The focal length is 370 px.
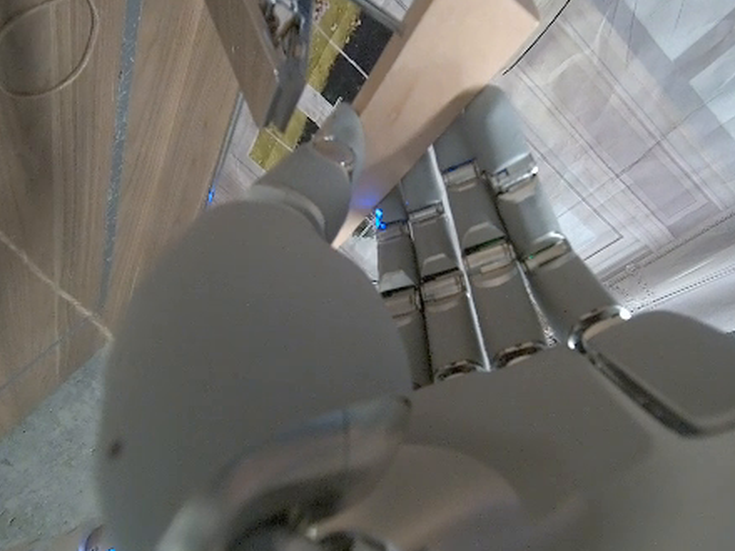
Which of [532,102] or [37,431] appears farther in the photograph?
[37,431]

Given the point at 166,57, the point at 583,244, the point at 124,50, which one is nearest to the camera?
the point at 124,50

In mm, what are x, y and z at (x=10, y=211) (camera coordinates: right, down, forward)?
(-352, -58, 391)

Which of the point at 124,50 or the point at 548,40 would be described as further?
the point at 548,40

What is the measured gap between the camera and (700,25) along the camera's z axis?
1.286 ft

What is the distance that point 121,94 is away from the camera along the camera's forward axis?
417mm

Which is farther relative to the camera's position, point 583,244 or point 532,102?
point 583,244

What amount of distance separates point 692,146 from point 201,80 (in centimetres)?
65.1

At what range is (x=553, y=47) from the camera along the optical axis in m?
0.456

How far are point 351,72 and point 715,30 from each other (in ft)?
1.454

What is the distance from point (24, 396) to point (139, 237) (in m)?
0.345

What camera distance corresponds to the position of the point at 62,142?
39.0cm

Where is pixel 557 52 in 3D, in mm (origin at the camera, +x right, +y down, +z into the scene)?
(237, -254, 458)

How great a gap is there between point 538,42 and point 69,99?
51.0 cm

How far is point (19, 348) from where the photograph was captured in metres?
0.578

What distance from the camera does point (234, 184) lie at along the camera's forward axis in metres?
0.795

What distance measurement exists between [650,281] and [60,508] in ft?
3.721

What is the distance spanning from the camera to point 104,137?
17.23 inches

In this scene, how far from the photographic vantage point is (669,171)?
1.575 ft

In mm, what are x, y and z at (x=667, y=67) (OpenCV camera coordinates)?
(351, -223, 422)

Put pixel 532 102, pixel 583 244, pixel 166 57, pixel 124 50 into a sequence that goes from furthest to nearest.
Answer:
pixel 583 244 → pixel 532 102 → pixel 166 57 → pixel 124 50

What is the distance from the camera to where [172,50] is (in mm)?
441

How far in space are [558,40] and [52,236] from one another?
2.141ft
